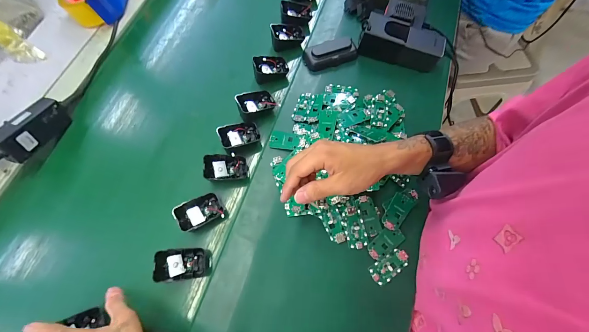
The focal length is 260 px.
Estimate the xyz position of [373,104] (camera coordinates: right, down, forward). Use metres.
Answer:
(0.145, -0.112, 0.485)

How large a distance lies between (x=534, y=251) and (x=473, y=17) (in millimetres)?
718

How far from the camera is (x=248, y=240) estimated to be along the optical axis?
414 mm

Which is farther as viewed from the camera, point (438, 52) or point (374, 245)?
point (438, 52)

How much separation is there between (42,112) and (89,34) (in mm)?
240

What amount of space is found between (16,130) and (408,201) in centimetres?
64.5

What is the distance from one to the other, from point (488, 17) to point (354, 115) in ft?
1.745

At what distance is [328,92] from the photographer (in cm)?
51.3

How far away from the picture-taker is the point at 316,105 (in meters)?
0.496

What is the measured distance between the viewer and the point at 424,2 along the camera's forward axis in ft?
1.865

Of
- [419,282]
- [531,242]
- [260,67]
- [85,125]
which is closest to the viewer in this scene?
[531,242]

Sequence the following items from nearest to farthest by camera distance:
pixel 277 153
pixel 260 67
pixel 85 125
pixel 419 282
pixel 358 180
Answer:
pixel 358 180
pixel 419 282
pixel 277 153
pixel 260 67
pixel 85 125

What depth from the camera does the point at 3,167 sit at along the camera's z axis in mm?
463

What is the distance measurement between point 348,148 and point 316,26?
0.396 m

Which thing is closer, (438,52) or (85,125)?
(438,52)

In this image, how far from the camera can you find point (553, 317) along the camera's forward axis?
0.587 feet

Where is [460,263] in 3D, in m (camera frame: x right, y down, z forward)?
(0.182, 0.107, 0.291)

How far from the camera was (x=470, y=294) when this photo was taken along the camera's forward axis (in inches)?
10.11

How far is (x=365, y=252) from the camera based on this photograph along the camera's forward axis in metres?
0.412

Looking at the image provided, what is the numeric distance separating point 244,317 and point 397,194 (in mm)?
303

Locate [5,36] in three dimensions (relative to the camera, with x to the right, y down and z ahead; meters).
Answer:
(-0.136, -0.061, 0.124)

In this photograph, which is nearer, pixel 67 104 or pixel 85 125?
pixel 67 104

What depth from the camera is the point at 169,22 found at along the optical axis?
615 millimetres
